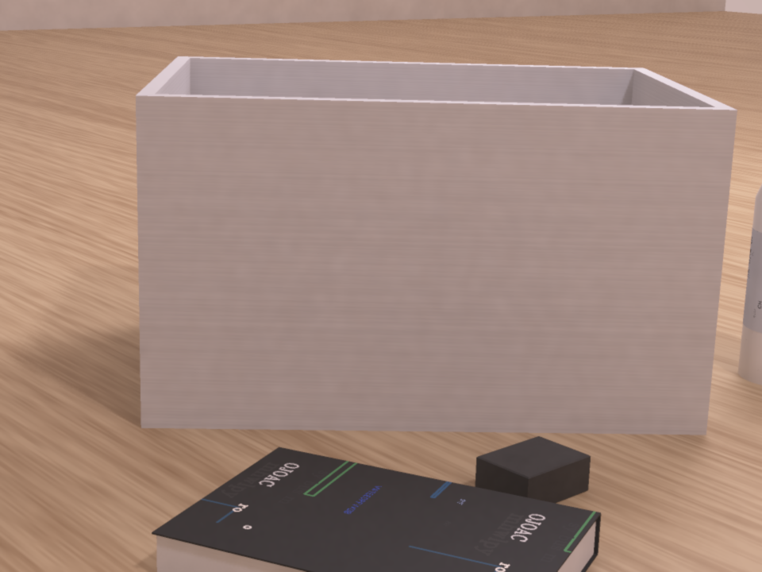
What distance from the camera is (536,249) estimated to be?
0.89m

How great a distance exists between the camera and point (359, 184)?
0.87m

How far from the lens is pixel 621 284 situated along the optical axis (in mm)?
895

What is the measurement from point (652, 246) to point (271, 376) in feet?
0.86

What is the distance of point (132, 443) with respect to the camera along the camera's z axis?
0.88m

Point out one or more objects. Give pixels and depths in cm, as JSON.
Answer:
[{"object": "book", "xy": [370, 524], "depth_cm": 71.2}]

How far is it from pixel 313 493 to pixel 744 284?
0.71 meters

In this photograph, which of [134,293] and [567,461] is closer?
[567,461]

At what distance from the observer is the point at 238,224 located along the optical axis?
0.87m

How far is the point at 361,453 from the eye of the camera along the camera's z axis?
0.88 meters

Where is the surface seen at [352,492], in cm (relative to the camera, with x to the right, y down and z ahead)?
(-1.6, 11.4, 75.1)

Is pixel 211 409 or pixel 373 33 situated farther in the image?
pixel 373 33

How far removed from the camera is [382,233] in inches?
34.63

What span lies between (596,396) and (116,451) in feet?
1.04

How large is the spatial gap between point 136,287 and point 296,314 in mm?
399

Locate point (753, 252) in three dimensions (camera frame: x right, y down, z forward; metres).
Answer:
(0.279, -0.025, 1.023)

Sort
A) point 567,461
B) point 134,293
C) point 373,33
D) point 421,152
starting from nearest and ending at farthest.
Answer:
1. point 567,461
2. point 421,152
3. point 134,293
4. point 373,33

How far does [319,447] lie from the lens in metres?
0.88
